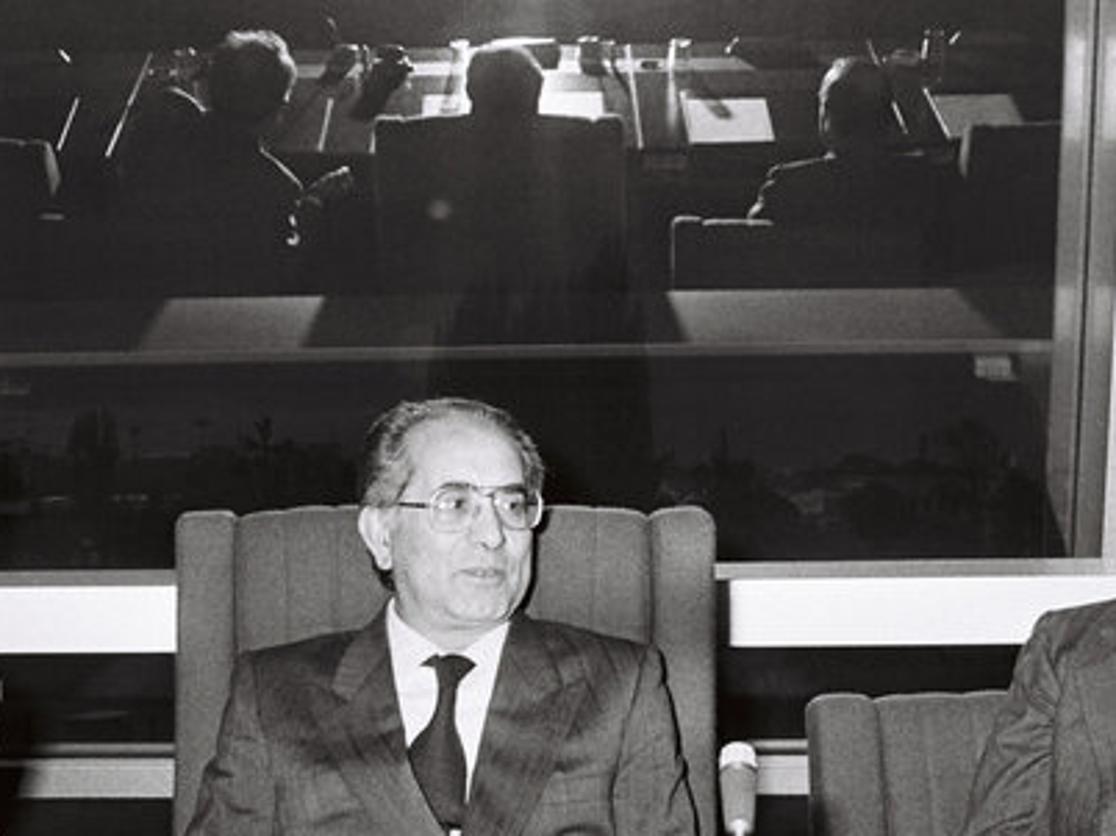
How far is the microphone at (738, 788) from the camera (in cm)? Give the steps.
Edges: (738, 741), (738, 835)
Real size parallel to the image plane ≈ 7.4 cm
Size in the image = 835 − 741 = 94 px
Focal length ≈ 2130 px
Depth = focal length × real size ÷ size in the image = 2130 × 7.4 ÷ 94 = 167.7 cm
